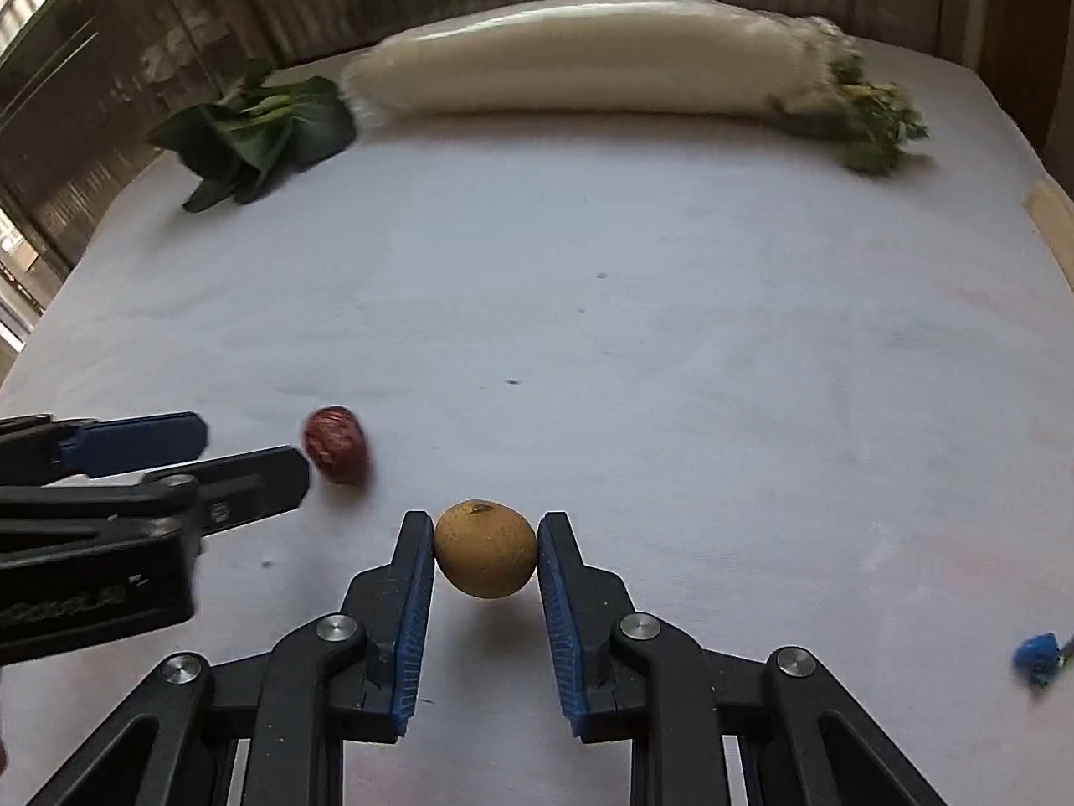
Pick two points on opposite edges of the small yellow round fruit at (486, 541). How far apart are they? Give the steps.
True size ≈ 2.3 cm
Edges: (486, 500), (486, 599)
Apparent size = 599 − 500 = 99 px
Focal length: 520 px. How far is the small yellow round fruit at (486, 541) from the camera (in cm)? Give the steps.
Depth = focal length × true size / apparent size = 520 × 2.3 / 99 = 12.1 cm
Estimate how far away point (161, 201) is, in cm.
38.9
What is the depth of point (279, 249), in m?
0.265
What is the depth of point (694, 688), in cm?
6.1
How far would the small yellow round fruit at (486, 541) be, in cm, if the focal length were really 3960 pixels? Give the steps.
Depth = focal length × true size / apparent size = 3960 × 2.3 / 99 = 92.0 cm
